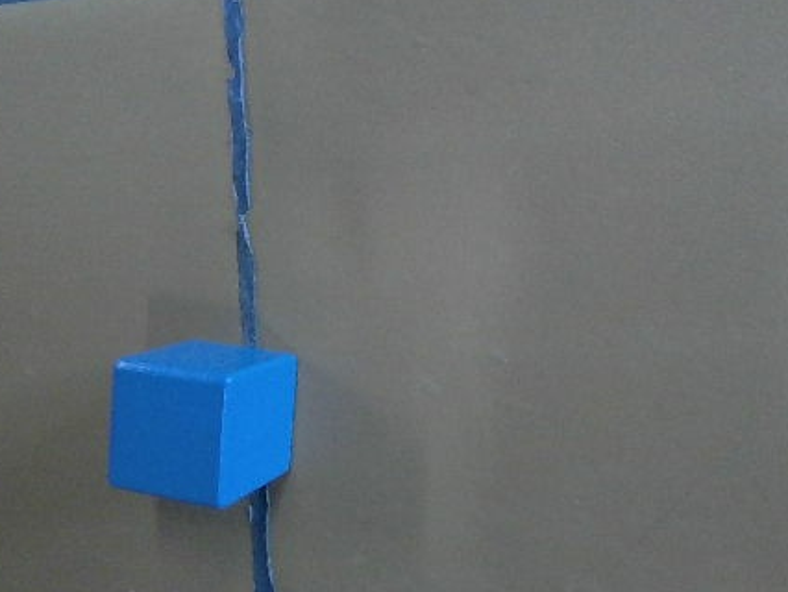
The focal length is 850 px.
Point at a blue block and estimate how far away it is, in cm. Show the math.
Pixel: (202, 411)
Edge pixels: (111, 417), (291, 430)
Span in pixels = sqrt((291 - 111)^2 + (430 - 417)^2) = 180 px
Physical span ≈ 6.8 cm
Distance = focal length * physical span / span in pixels = 850 * 6.8 / 180 = 32.1 cm
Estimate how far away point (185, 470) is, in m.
0.310
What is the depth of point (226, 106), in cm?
35.5
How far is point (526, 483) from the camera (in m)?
0.329
